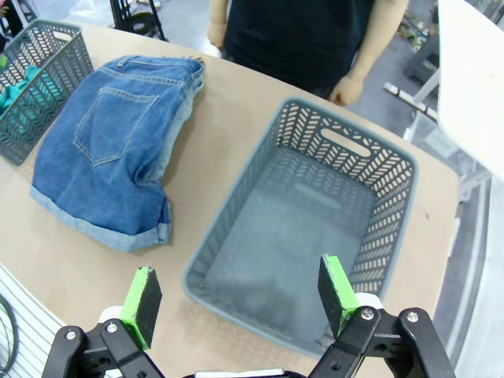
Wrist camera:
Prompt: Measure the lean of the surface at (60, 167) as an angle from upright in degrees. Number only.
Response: 67

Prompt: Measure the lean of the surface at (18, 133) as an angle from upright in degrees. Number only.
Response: 4

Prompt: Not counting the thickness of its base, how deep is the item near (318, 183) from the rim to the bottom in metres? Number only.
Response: 0.119

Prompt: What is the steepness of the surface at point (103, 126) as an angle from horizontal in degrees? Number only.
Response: 3

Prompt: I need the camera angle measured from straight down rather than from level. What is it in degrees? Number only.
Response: 23

